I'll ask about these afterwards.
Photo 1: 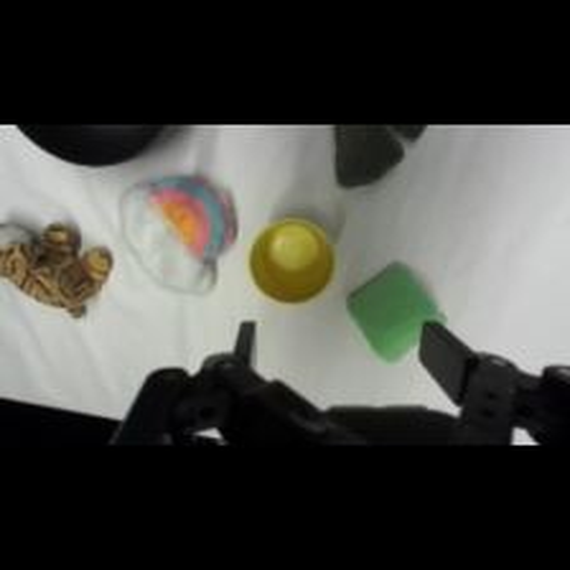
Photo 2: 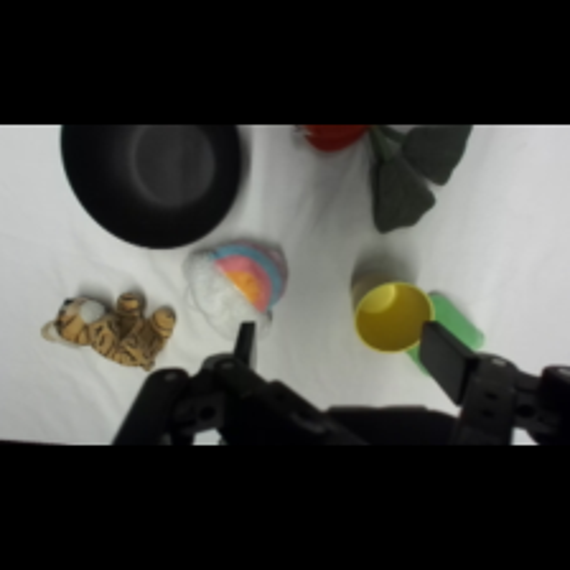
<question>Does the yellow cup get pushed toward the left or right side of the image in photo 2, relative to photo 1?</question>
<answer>right</answer>
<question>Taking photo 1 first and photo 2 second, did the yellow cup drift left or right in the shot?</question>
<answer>right</answer>
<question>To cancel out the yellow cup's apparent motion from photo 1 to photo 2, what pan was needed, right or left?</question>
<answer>right</answer>
